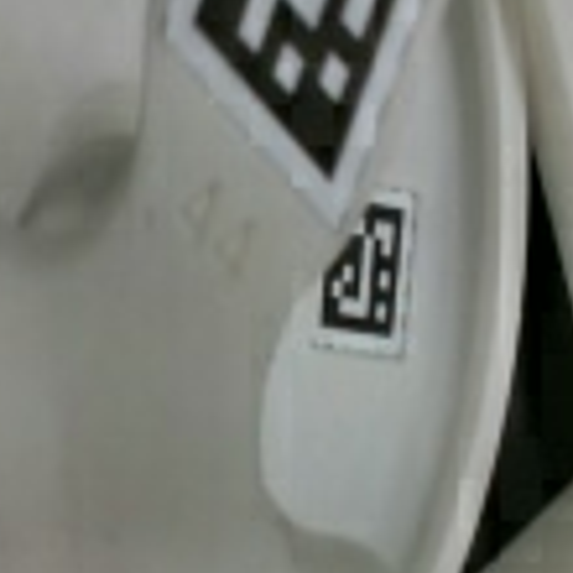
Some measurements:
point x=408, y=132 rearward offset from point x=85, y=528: 0.121 m
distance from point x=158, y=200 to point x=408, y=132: 0.134 m
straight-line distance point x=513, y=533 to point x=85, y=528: 0.171 m
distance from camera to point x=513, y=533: 0.240 m
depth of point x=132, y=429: 0.097 m
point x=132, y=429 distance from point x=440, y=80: 0.140 m
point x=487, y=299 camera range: 0.219 m
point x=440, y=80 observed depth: 0.218 m
